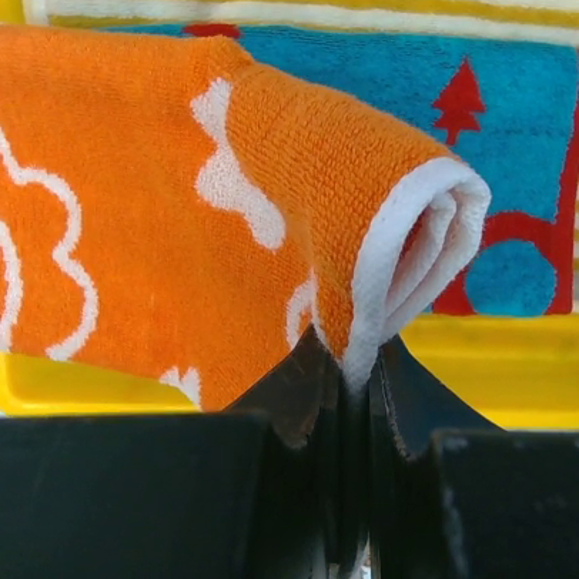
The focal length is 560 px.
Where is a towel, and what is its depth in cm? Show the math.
Position in the image: (137, 204)
Edge pixels: (176, 385), (198, 39)
Apparent size = √((198 − 176)² + (385 − 39)²) = 347 px
Actual size ≈ 11.3 cm
Depth = focal length × actual size ÷ apparent size = 560 × 11.3 ÷ 347 = 18.2 cm
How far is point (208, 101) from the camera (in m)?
0.15
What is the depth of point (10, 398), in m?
0.26
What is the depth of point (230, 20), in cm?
25.4
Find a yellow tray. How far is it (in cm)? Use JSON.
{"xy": [562, 372], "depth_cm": 33.2}
